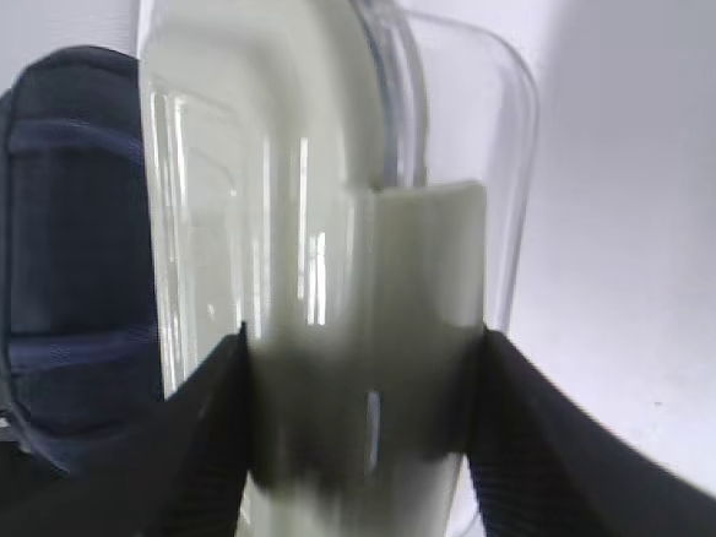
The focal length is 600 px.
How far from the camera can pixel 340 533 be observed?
10.9cm

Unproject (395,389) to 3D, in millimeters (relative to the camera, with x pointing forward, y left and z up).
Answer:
(101, -6, -20)

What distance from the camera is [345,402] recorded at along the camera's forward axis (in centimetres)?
10.1

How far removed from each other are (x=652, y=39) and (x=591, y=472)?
0.195 metres

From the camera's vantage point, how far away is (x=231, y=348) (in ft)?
0.361

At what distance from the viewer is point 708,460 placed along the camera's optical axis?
0.203m

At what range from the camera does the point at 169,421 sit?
0.088 metres

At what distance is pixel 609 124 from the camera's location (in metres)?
0.231

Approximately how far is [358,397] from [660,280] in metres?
0.159

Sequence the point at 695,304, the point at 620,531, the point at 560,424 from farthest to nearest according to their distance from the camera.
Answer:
the point at 695,304
the point at 560,424
the point at 620,531

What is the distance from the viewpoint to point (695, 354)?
0.676ft

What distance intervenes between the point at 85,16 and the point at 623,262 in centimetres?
79.1

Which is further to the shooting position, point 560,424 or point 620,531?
point 560,424

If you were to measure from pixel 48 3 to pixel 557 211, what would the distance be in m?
0.759

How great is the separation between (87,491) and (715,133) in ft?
0.684

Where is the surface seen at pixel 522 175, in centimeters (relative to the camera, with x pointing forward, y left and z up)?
(26.5, -7.3, 4.1)

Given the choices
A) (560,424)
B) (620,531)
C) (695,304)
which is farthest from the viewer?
(695,304)

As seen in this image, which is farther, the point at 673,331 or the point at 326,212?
the point at 673,331

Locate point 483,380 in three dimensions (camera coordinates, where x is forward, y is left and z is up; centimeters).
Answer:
(11.0, -2.3, -2.0)

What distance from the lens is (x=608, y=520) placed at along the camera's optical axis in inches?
2.59

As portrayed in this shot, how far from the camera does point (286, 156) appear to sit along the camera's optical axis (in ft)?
0.323

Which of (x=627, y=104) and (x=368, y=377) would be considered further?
(x=627, y=104)

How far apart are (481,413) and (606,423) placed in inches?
5.84
